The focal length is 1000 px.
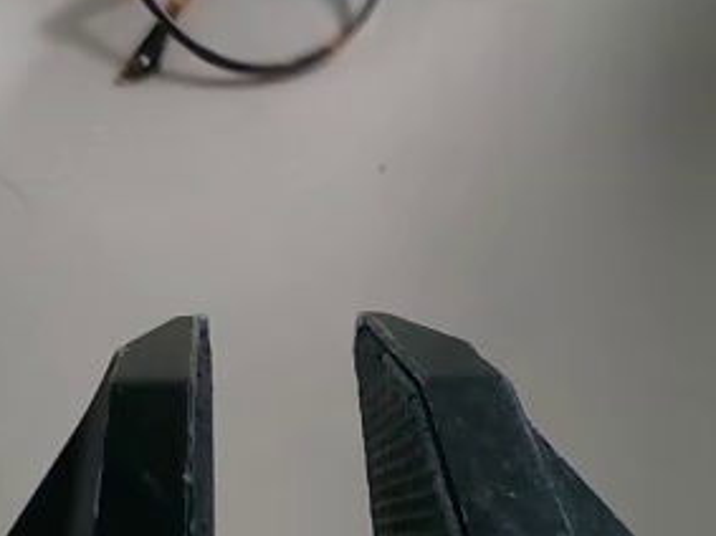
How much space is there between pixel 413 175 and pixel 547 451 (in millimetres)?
111

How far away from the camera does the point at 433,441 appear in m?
0.074

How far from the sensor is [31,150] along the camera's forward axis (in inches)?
6.93

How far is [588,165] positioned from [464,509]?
127 millimetres

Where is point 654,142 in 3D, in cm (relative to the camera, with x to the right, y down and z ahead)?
(5.2, -2.3, 19.0)

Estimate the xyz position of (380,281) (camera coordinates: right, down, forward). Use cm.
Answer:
(0.3, 0.2, 16.5)

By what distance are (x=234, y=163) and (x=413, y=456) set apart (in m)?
0.111

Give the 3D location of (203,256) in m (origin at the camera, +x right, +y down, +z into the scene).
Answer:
(-0.026, -0.002, 0.166)

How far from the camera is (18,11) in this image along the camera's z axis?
0.196 m

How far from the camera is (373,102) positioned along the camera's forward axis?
191 mm

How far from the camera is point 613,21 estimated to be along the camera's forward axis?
0.209m

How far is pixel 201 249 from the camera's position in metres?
0.167

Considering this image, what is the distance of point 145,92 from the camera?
0.613ft

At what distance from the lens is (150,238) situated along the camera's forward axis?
0.548 feet

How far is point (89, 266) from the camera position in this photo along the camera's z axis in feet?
0.532

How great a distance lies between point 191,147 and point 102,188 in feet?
0.060
